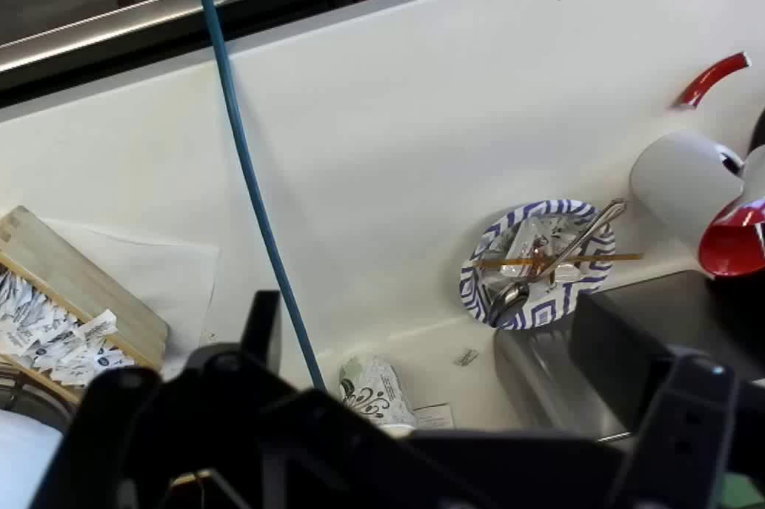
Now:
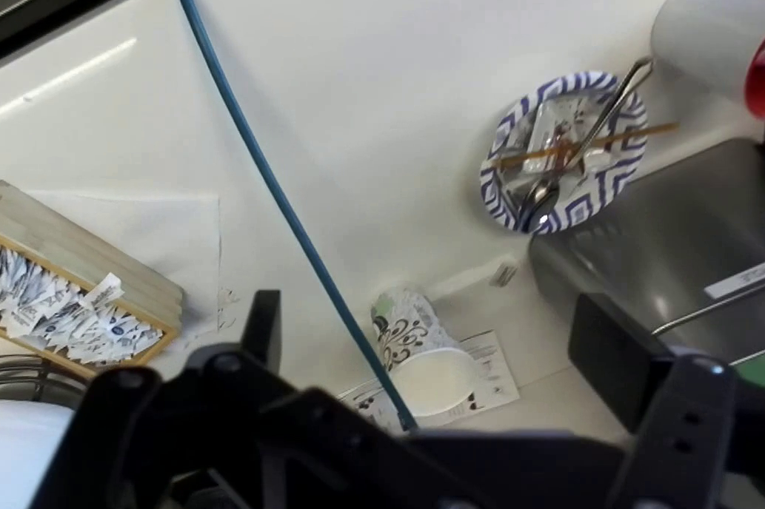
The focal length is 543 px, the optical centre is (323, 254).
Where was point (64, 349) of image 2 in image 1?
[49, 370]
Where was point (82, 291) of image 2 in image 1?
[78, 322]
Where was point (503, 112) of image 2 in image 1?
[490, 221]
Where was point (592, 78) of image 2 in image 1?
[573, 206]
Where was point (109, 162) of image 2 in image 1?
[125, 205]
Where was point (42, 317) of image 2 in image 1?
[36, 340]
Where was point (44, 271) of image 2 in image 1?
[47, 299]
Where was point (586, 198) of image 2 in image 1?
[551, 304]
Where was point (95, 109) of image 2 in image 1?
[122, 158]
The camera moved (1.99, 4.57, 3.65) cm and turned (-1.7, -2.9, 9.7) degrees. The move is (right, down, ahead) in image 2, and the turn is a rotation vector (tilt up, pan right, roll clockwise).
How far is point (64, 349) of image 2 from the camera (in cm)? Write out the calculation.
Match in image 1: (49, 370)
Lens distortion: small
Corrected for the turn = (49, 370) rotated by (1.7, 2.9, -9.7) degrees = (105, 392)
Shift in y = 392 - 349 = 43 px
Pixels from centre = 392 - 254 = 138 px
Depth = (focal length * move down - pixels from centre * move ahead) / shift = (543 * 4.57 - 138 * 3.65) / 43 = (2481.51 - 503.7) / 43 = 1977.81 / 43 = 46.0 cm
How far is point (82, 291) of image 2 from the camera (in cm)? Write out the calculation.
Match in image 1: (78, 322)
Lens distortion: small
Corrected for the turn = (78, 322) rotated by (1.7, 2.9, -9.7) degrees = (124, 342)
Shift in y = 342 - 291 = 51 px
Pixels from centre = 342 - 254 = 88 px
Depth = (focal length * move down - pixels from centre * move ahead) / shift = (543 * 4.57 - 88 * 3.65) / 51 = (2481.51 - 321.2) / 51 = 2160.31 / 51 = 42.4 cm
